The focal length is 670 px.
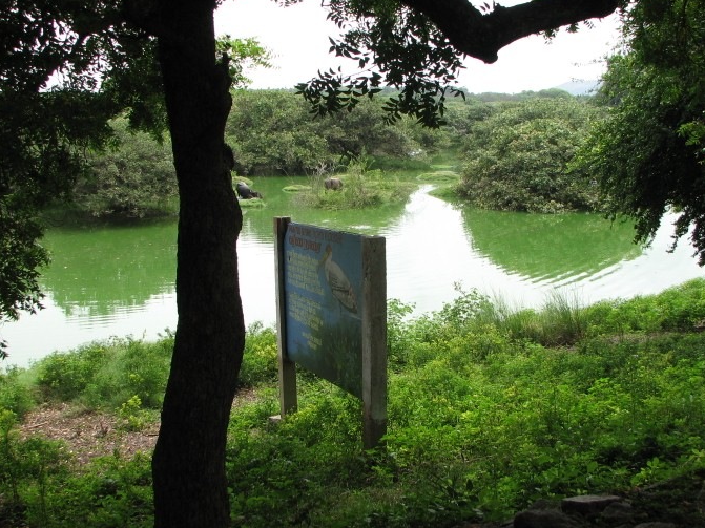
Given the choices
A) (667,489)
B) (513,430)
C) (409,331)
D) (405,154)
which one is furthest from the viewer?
(405,154)

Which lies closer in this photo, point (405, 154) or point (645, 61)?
point (645, 61)

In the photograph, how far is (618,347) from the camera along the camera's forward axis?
754 centimetres

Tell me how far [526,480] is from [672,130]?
559cm

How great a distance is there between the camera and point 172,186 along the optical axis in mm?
23950

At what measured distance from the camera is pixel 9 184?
4.27 m

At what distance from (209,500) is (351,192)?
24.8 meters

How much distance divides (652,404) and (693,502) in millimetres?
1741

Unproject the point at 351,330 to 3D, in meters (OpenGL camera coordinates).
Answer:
(-0.01, -0.47, -4.83)

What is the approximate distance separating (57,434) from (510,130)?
24346 millimetres

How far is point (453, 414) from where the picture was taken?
5.26m

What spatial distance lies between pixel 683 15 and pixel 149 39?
3833 mm

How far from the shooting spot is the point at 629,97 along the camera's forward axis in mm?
8456

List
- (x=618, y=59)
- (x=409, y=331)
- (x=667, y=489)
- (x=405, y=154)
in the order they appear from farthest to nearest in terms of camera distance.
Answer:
(x=405, y=154), (x=409, y=331), (x=618, y=59), (x=667, y=489)

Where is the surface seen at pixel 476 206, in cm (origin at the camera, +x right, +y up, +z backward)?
(522, 244, -2830)

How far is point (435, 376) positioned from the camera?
6.55 metres

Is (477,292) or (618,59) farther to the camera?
(477,292)

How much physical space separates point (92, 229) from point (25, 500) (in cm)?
2078

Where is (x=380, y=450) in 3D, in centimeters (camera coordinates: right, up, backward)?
(19, -128, -461)

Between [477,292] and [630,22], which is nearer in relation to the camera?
[630,22]

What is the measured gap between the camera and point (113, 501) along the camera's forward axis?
14.2ft

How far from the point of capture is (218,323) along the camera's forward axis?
3336 mm

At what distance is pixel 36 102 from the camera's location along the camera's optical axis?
397 centimetres
